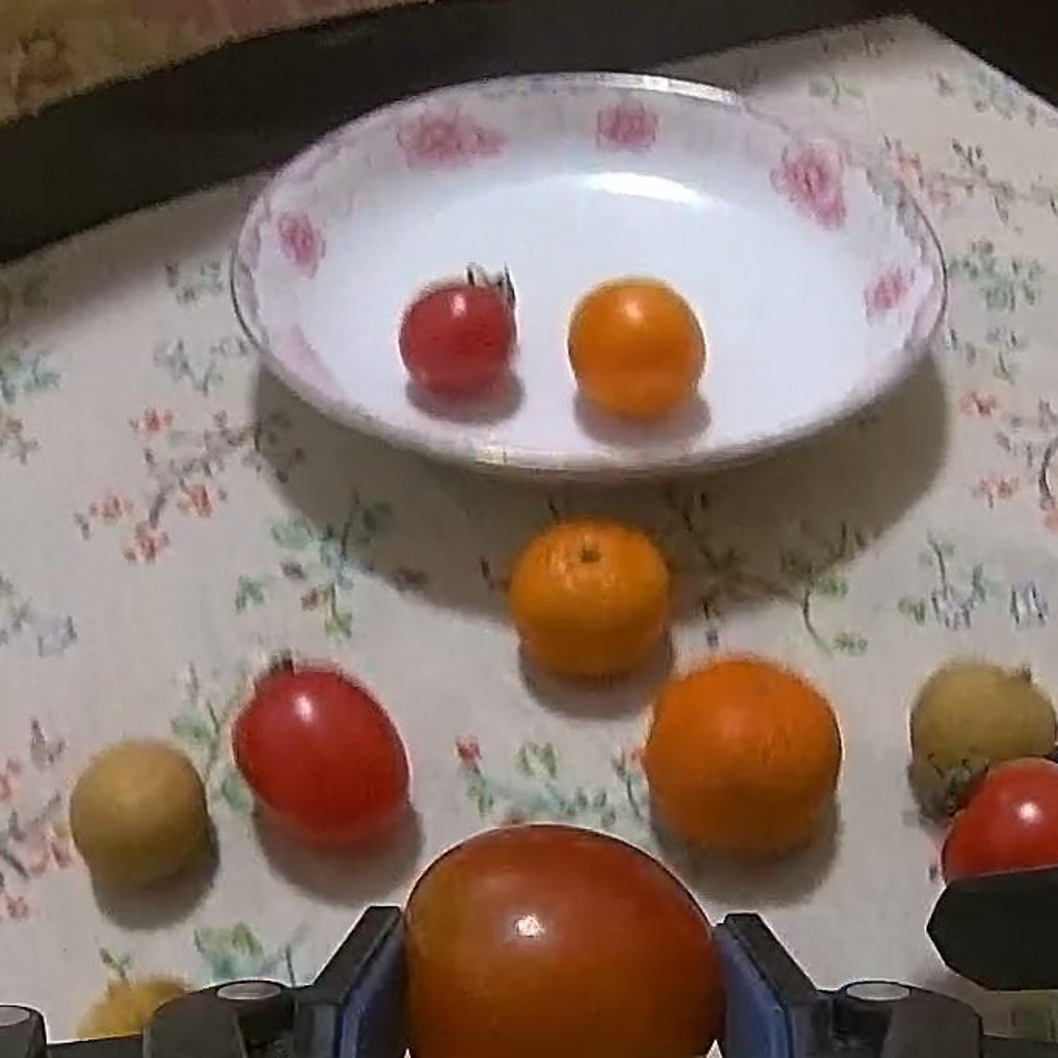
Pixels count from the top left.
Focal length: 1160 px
If the large red-orange tomato at pixel 561,982 got shoved away from the red tomato at pixel 321,753, would it move to the right from the camera's view? Yes.
If this photo were mirrored left to right, would the part of the white flower-rimmed plate at pixel 778,169 end up on the left half? Yes.
If the cherry tomato at pixel 457,340 were nudged slightly to the left in the image, would the gap between it and the small orange at pixel 638,347 in the photo shrink? No.
If a person described the small orange at pixel 638,347 as being to the left of the cherry tomato at pixel 457,340 here, did they make an error? Yes.
With col = int(2 * x / width), which index would the red tomato at pixel 321,753 get, column 1 or column 0? Column 0.
Which of the red tomato at pixel 321,753 or the cherry tomato at pixel 457,340 has the larger y coordinate if y increases downward in the image? The red tomato.
